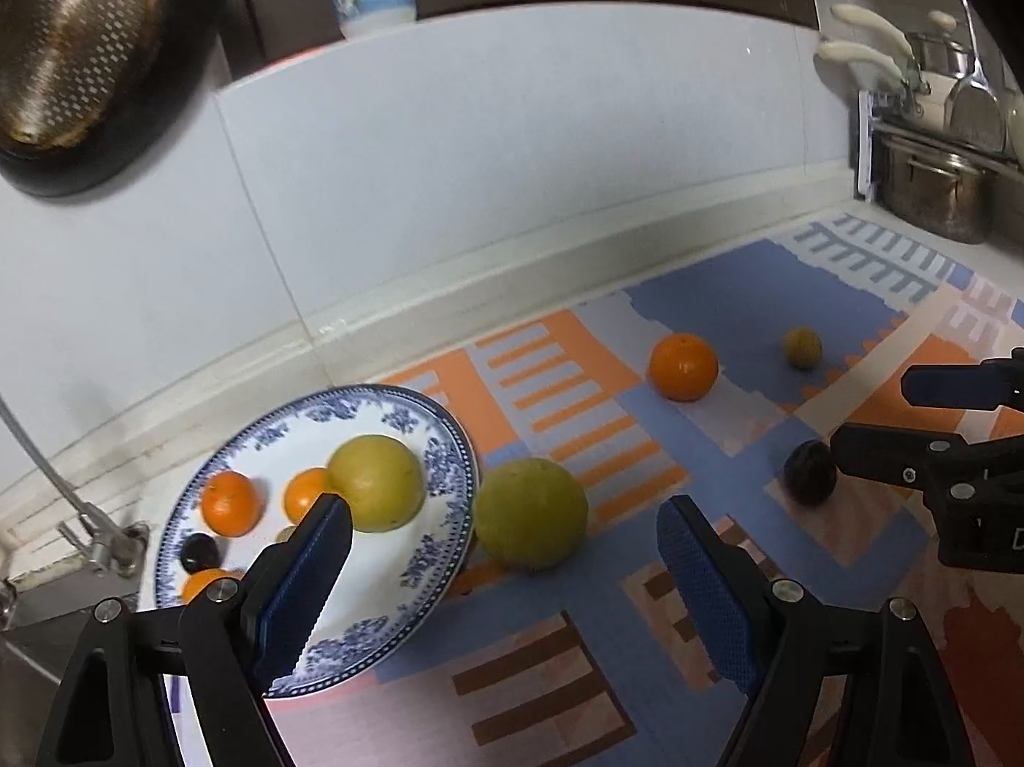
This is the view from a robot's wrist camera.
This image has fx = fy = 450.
Suppose someone pokes the small yellow fruit at column 803, row 347 so it slides left in the picture; does it go toward the centre or away from the centre of the frame?
[A] toward the centre
[B] away from the centre
[A] toward the centre
Discarding the one that sits lower in the picture, which of the small yellow fruit at column 803, row 347 or the round yellow-green fruit at column 531, row 511 is kept?
[A] the small yellow fruit
[B] the round yellow-green fruit
[A] the small yellow fruit
If this photo were rotated 180 degrees, which would then sit nearer the bottom edge, the round yellow-green fruit at column 531, row 511 or the small yellow fruit at column 803, row 347?
[A] the round yellow-green fruit
[B] the small yellow fruit
[B] the small yellow fruit
Suppose a light puff of air blows the small yellow fruit at column 803, row 347 slightly toward the camera's right. Do the small yellow fruit at column 803, row 347 and the round yellow-green fruit at column 531, row 511 end up further apart or closer together?
[A] closer together
[B] further apart
[B] further apart
